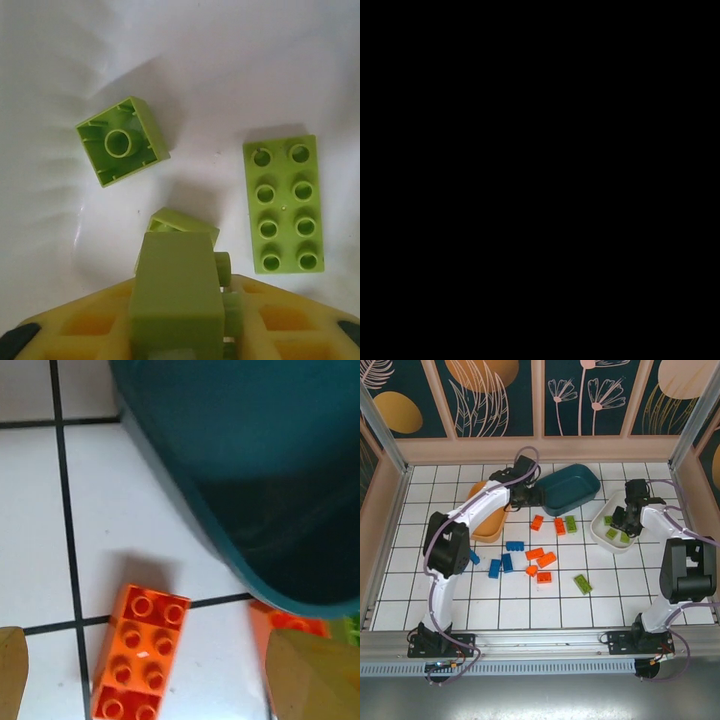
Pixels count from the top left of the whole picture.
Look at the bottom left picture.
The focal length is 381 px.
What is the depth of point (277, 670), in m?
0.087
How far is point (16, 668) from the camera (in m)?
0.088
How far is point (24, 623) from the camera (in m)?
0.183
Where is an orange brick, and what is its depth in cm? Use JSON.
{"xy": [138, 669], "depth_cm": 17.5}
